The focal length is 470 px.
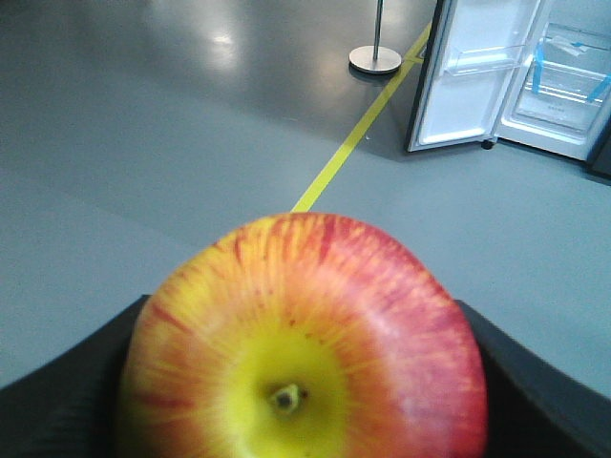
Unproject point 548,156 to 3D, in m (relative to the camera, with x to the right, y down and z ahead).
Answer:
(1.005, -0.240, 1.951)

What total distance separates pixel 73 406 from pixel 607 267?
1.790 meters

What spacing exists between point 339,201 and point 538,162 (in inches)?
33.62

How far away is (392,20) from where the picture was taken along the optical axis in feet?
9.587

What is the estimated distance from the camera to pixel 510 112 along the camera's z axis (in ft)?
6.353

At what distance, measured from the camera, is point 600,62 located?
1838 millimetres

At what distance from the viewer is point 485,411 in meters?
0.087

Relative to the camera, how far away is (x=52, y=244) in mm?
1555

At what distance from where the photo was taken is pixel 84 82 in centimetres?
229.8

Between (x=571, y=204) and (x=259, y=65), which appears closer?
(x=571, y=204)

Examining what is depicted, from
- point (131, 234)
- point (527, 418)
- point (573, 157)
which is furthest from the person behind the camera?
point (573, 157)

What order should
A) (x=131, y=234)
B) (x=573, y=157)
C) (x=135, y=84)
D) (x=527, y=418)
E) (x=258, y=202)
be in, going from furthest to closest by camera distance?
(x=135, y=84) > (x=573, y=157) > (x=258, y=202) > (x=131, y=234) > (x=527, y=418)

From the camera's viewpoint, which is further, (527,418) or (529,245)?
(529,245)

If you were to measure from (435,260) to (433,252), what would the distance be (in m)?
0.037

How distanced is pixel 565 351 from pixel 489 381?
4.760ft

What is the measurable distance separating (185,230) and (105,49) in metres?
1.485

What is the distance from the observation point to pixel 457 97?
5.743 feet

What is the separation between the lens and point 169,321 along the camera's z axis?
0.089 metres

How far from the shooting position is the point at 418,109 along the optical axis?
1740 millimetres

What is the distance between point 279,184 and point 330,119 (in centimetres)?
50.0

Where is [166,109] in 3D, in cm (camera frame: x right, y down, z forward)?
(-61.9, -47.7, 215.1)

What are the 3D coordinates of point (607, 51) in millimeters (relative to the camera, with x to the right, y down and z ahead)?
(1231, -662, 1922)

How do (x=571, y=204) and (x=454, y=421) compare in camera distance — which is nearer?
(x=454, y=421)
